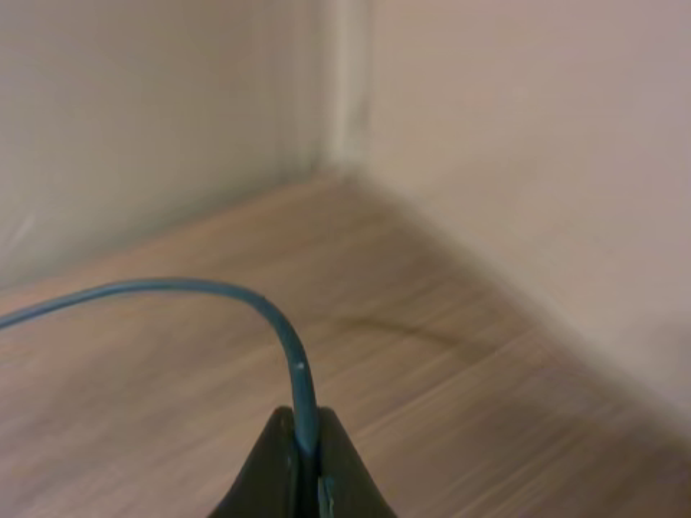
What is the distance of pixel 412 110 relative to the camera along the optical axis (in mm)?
292

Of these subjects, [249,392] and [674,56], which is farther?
[249,392]

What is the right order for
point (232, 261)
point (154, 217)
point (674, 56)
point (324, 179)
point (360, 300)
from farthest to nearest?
point (324, 179), point (154, 217), point (232, 261), point (360, 300), point (674, 56)

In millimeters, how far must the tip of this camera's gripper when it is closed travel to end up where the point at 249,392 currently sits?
132

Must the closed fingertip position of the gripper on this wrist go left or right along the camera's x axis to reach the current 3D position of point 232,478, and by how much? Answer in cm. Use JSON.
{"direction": "left", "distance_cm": 3.9}

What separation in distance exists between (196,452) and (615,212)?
206 mm

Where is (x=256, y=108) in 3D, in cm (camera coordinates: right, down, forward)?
(-6.1, -10.4, 31.7)

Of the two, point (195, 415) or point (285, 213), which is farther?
point (285, 213)

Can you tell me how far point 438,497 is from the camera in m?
0.187

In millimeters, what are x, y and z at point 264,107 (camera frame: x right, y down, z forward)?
(-57, -105, 319)

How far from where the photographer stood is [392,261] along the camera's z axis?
285 millimetres

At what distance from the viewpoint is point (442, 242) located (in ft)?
0.972

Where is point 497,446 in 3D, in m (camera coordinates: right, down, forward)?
(0.064, 0.080, 0.203)

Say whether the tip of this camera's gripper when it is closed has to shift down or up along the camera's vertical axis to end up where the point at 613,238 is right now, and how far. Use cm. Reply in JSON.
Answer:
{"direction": "up", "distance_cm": 4.4}

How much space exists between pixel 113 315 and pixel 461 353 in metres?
0.187

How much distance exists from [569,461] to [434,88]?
199 mm

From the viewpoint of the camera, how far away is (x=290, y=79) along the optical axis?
317 millimetres

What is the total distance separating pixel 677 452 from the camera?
8.04 inches

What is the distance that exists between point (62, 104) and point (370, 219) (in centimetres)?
19.5

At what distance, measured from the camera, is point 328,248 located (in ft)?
0.956

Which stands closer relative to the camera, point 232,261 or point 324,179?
point 232,261

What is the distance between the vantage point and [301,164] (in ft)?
1.159

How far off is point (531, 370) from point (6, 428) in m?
0.248

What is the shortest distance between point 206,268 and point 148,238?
5.2 cm

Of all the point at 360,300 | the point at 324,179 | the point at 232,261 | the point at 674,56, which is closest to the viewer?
the point at 674,56

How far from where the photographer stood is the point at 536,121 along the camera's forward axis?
0.225 m

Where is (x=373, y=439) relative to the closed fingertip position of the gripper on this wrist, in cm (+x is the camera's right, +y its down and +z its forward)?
(2.0, 4.3, 10.9)
